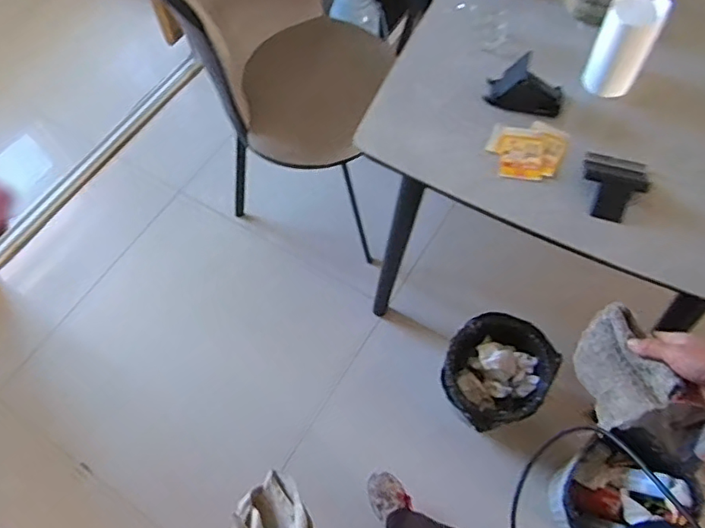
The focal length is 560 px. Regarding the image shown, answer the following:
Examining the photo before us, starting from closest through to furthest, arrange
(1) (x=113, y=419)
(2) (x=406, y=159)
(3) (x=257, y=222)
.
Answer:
(2) (x=406, y=159), (1) (x=113, y=419), (3) (x=257, y=222)

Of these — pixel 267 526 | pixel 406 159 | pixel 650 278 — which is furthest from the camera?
pixel 406 159

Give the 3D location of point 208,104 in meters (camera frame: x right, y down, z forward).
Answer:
(-0.466, -0.517, 1.797)

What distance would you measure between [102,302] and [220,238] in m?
0.405

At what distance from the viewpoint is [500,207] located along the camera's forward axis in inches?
35.02

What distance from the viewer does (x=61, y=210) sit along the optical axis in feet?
5.676

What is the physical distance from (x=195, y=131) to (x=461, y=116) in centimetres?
106.6

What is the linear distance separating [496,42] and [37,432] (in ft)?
4.948

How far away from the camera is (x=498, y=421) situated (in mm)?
1232

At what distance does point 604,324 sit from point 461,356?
0.650 metres

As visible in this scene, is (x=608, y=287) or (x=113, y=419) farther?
(x=113, y=419)

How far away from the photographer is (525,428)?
137.0 cm

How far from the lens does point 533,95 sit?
96.0cm

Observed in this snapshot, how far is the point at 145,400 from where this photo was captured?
1549mm

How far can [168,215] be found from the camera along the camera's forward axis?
1.744 meters

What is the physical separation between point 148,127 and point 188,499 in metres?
1.109

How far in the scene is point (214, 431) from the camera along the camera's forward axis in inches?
59.62

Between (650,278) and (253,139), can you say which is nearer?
(650,278)

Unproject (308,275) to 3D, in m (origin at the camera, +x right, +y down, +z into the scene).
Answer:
(-0.129, 0.033, 1.639)

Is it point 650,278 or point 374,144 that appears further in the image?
point 374,144

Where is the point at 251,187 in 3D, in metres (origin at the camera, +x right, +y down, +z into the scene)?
(-0.304, -0.231, 1.679)

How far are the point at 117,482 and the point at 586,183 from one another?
131.8 cm

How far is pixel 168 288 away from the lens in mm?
1705
